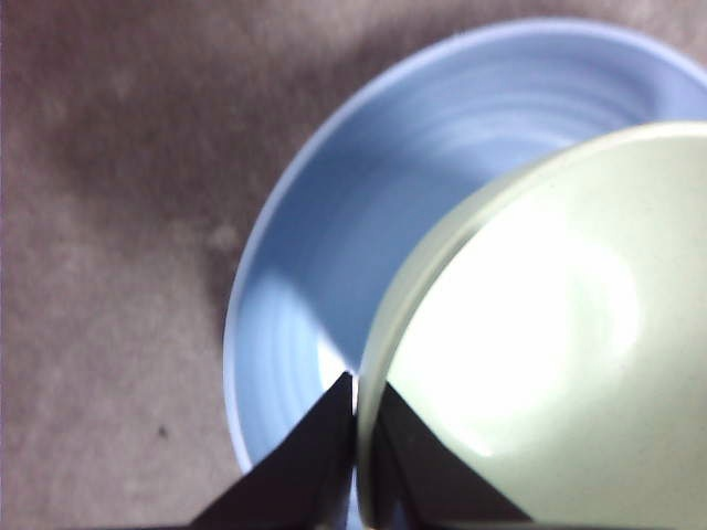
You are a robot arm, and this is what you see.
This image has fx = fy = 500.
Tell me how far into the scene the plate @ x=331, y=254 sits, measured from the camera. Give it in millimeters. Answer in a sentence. The depth of the plate @ x=331, y=254 is 162mm.
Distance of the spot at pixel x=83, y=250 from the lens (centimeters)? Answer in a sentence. Seen from the camera, the spot at pixel x=83, y=250 lies at a depth of 15.4cm.
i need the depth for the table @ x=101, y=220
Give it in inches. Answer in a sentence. Relative to the camera, the table @ x=101, y=220 sits at a depth of 6.0in.
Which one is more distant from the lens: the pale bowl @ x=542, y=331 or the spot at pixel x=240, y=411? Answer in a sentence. Checking the pale bowl @ x=542, y=331 against the spot at pixel x=240, y=411, the farther from the camera turns out to be the pale bowl @ x=542, y=331.
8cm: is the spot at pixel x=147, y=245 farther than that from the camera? Yes
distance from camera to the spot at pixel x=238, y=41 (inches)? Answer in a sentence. Relative to the camera, the spot at pixel x=238, y=41 sits at a depth of 6.0in.
